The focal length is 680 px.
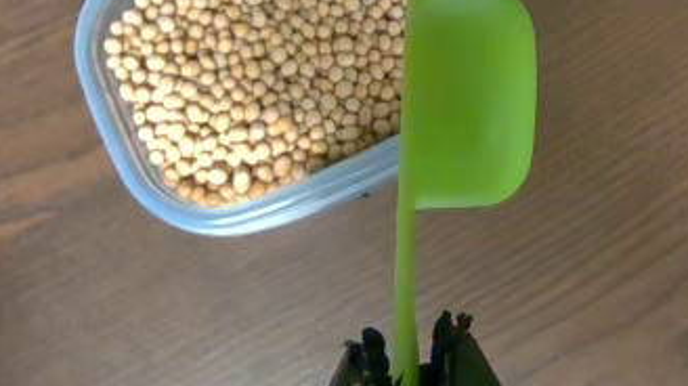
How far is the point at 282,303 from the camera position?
320 millimetres

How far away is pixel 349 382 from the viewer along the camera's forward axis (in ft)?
0.288

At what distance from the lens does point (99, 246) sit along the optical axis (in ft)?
1.064

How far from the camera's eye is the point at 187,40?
0.279 metres

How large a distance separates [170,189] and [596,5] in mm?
226

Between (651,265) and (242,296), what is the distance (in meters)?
0.194

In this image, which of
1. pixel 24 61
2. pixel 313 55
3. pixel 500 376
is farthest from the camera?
pixel 24 61

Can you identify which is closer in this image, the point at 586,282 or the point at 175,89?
the point at 175,89

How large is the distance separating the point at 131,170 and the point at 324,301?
0.111m

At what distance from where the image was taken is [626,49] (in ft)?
1.084

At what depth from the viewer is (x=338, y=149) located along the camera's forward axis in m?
0.272

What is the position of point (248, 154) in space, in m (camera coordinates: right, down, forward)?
(-0.037, -0.015, 0.270)

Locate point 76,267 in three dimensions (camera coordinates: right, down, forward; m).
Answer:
(-0.122, 0.034, 0.324)

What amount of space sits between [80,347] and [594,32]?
0.943 feet

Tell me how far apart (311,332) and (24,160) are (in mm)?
157

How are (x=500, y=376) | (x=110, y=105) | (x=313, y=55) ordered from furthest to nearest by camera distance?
(x=500, y=376)
(x=313, y=55)
(x=110, y=105)

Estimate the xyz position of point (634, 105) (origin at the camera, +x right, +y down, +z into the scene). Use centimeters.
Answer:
(14.5, -4.3, 32.7)

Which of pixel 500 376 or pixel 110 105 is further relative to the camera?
pixel 500 376

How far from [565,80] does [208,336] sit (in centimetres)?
21.0

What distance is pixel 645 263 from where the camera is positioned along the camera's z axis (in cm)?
31.8

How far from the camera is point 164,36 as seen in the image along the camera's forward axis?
0.275 meters

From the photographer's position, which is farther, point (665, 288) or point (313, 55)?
point (665, 288)

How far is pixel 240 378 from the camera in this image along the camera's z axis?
1.037 feet
